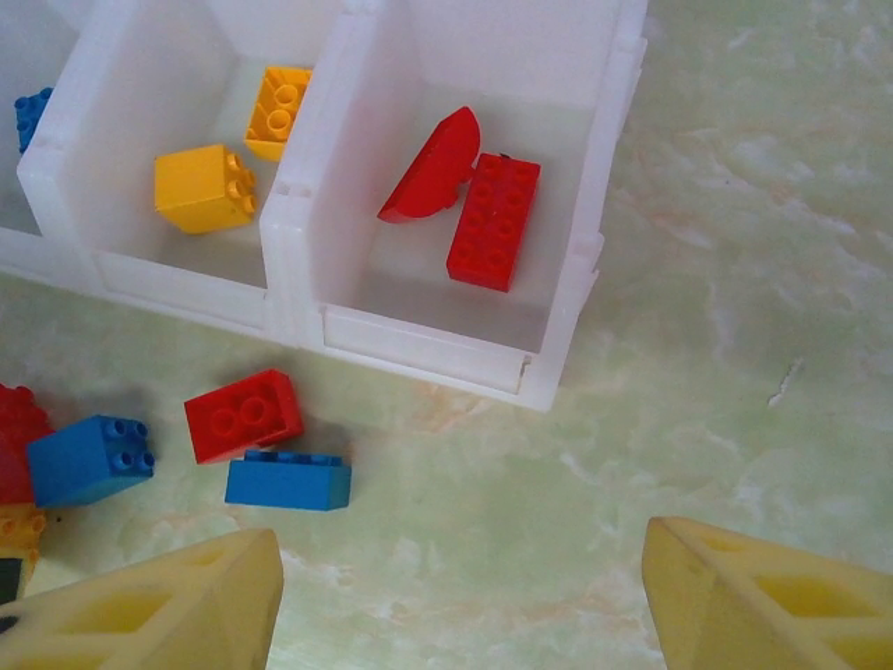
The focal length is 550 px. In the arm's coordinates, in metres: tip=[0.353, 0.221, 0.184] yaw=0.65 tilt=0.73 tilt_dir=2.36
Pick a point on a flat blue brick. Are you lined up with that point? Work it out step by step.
Flat blue brick: at (289, 482)
Where the gripper would land if lowered vertically: (506, 515)
Error right in the picture ≈ -0.093 m
Error up in the picture ≈ 0.017 m
Picture right, in the arm's axes = (cos(yaw), sin(yaw)) = (cos(0.65), sin(0.65)) = (0.796, 0.605)
Picture up, in the arm's axes = (-sin(yaw), cos(yaw)) = (-0.605, 0.796)
Move = error right · picture right + error up · picture up = -0.093 · (0.796, 0.605) + 0.017 · (-0.605, 0.796) = (-0.084, -0.043) m
New position = tip + move = (0.353, 0.221) + (-0.084, -0.043) = (0.269, 0.178) m
Length of the move = √((-0.084)² + (-0.043)²) = 0.094 m
Lined up (within 0.02 m)? 0.094 ≥ 0.02, so no
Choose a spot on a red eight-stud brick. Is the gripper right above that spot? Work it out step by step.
Red eight-stud brick: at (493, 221)
Where the gripper would land if lowered vertically: (506, 515)
Error right in the picture ≈ 0.001 m
Error up in the picture ≈ 0.137 m
Picture right, in the arm's axes = (cos(yaw), sin(yaw)) = (cos(0.65), sin(0.65)) = (0.796, 0.605)
Picture up, in the arm's axes = (-sin(yaw), cos(yaw)) = (-0.605, 0.796)
Move = error right · picture right + error up · picture up = 0.001 · (0.796, 0.605) + 0.137 · (-0.605, 0.796) = (-0.082, 0.110) m
New position = tip + move = (0.353, 0.221) + (-0.082, 0.110) = (0.271, 0.331) m
Length of the move = √((-0.082)² + 0.110²) = 0.137 m
Lined up (within 0.02 m)? 0.137 ≥ 0.02, so no
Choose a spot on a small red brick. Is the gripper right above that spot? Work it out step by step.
Small red brick: at (244, 415)
Where the gripper would land if lowered vertically: (506, 515)
Error right in the picture ≈ -0.121 m
Error up in the picture ≈ 0.048 m
Picture right, in the arm's axes = (cos(yaw), sin(yaw)) = (cos(0.65), sin(0.65)) = (0.796, 0.605)
Picture up, in the arm's axes = (-sin(yaw), cos(yaw)) = (-0.605, 0.796)
Move = error right · picture right + error up · picture up = -0.121 · (0.796, 0.605) + 0.048 · (-0.605, 0.796) = (-0.125, -0.035) m
New position = tip + move = (0.353, 0.221) + (-0.125, -0.035) = (0.228, 0.186) m
Length of the move = √((-0.125)² + (-0.035)²) = 0.130 m
Lined up (within 0.02 m)? 0.130 ≥ 0.02, so no
